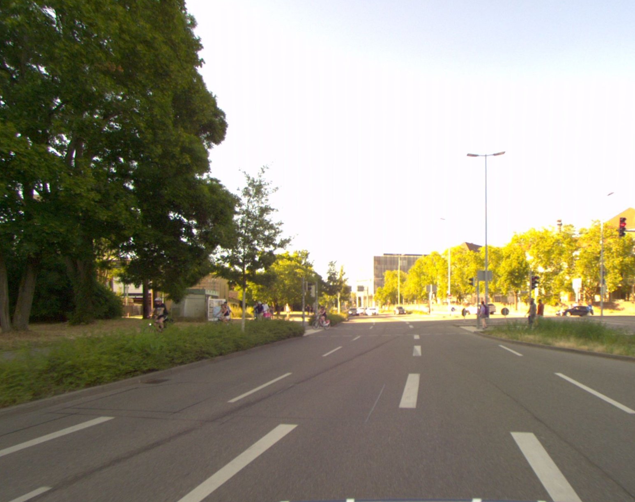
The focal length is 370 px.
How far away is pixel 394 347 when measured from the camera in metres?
14.8

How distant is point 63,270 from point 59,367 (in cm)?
2190

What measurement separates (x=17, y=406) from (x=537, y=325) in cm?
1940

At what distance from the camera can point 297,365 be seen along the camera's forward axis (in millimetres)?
10688

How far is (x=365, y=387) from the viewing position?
7575 millimetres

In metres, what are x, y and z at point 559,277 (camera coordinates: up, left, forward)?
(-5.25, -48.98, 71.31)

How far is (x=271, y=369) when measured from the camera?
10.2 meters

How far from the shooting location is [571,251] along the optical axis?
237 ft

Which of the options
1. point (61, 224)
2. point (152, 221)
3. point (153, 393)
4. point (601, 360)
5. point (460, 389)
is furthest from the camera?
point (152, 221)

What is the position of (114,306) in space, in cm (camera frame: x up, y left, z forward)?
(-485, 1686, 3279)

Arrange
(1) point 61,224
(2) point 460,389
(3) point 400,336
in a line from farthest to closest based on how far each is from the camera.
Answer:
(3) point 400,336, (1) point 61,224, (2) point 460,389

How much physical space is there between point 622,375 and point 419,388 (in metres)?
4.65

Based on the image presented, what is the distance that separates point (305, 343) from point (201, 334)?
6.02 m

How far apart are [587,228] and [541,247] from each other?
9122mm

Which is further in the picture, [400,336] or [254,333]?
[400,336]

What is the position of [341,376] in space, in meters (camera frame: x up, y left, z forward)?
(-3.05, -0.61, 8.74)

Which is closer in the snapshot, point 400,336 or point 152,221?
point 152,221

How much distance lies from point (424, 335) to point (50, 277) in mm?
22929

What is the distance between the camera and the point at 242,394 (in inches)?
290

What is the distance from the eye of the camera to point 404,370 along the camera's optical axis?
373 inches

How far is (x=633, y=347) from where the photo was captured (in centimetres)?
1131

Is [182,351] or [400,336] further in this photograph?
[400,336]

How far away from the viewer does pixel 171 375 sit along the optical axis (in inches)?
369
